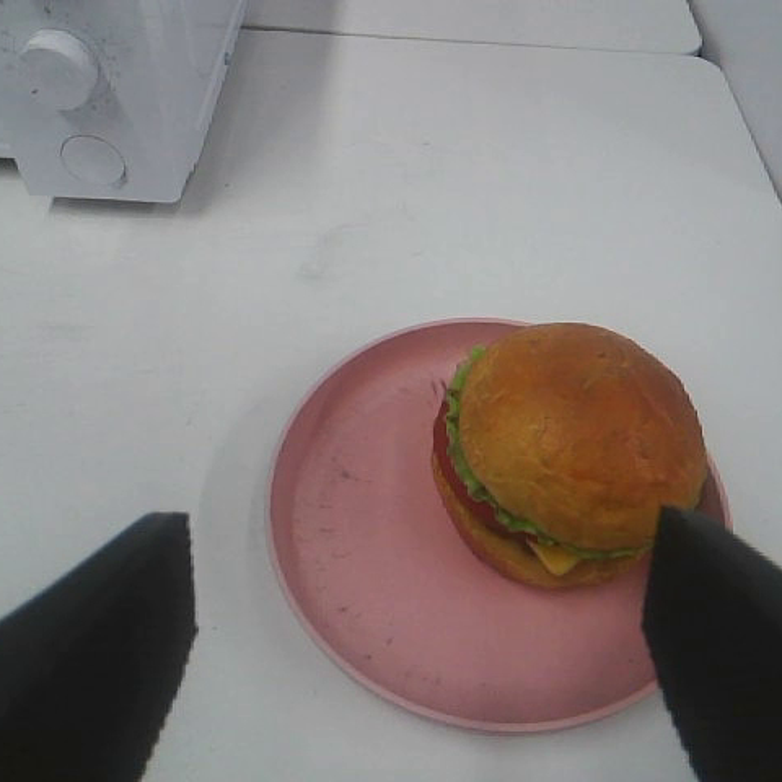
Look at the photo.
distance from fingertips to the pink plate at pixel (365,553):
266 mm
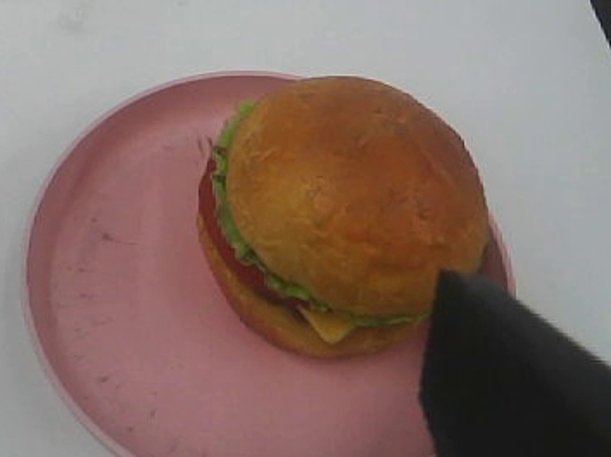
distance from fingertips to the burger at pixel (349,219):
197 mm
